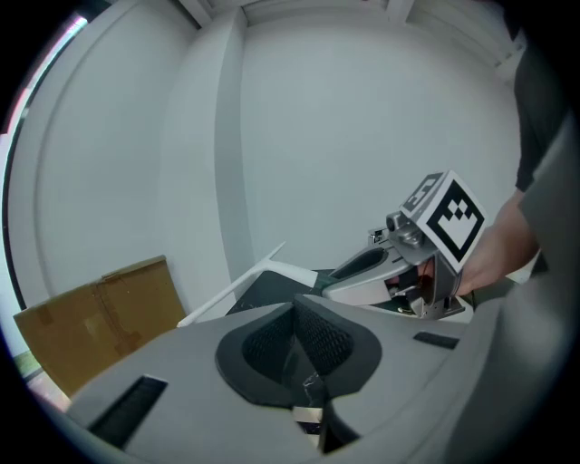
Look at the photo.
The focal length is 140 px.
[INFO] pixel 315,231 camera depth (m): 0.589
[INFO] pixel 237,196 depth (m): 0.537
[INFO] z offset pixel 315,121 from pixel 265,325 (m): 0.430
[INFO] range to pixel 176,286 (m): 0.505
[INFO] distance from camera to pixel 372,169 (m): 0.506
[INFO] true distance pixel 372,169 to pixel 237,196 (m): 0.579
[INFO] camera depth of pixel 365,116 (m): 0.458
[INFO] estimated 3D distance, pixel 265,325 to pixel 315,121 (m): 0.697
